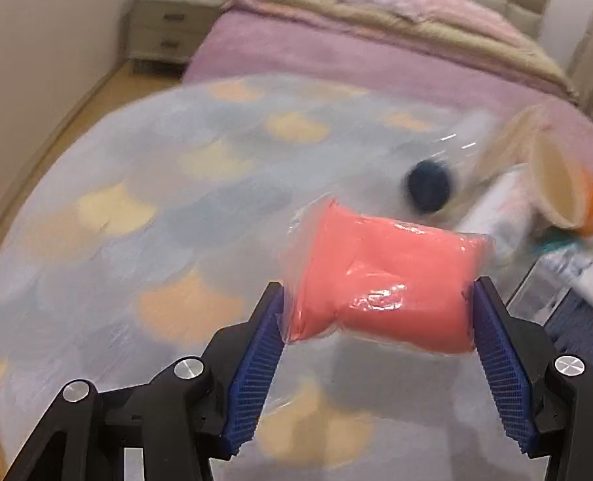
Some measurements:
Given point (432, 41) and point (162, 75), the farther one from the lens is point (162, 75).
Looking through the camera, point (455, 427) is about 0.19 metres away.
The segment joining point (455, 427) and point (432, 41) has a length of 1.62 metres.
The estimated depth of point (252, 347) from the camera is 0.09 metres.
A straight line from point (252, 347) to point (411, 45) would be 1.65 metres long.
Point (411, 45) is at a depth of 1.45 metres.
A straight line from point (351, 26) to point (162, 75) would be 1.09 metres long.
